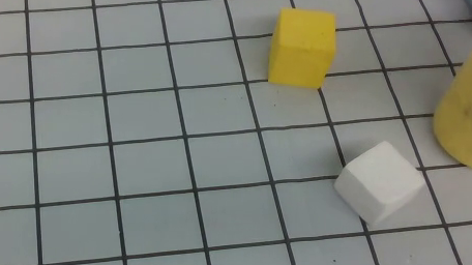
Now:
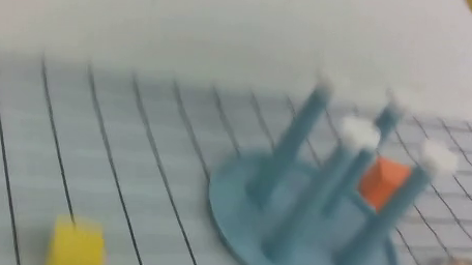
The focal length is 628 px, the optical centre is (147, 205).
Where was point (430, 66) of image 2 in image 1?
out of view
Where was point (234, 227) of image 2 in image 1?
out of view
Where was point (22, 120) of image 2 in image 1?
out of view
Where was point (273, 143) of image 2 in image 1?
out of view
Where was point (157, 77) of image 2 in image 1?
out of view
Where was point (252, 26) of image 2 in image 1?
out of view
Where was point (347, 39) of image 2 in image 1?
out of view
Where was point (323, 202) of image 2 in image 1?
out of view
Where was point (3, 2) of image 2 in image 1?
out of view
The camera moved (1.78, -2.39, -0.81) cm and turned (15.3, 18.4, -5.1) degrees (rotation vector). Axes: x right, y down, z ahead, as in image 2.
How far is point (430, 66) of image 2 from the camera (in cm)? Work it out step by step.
In image 1: out of view, so can't triangulate
Depth by eye ~ 83.3 cm
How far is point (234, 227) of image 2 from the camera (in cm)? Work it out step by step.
In image 1: out of view, so can't triangulate
Depth by eye ~ 61.3 cm
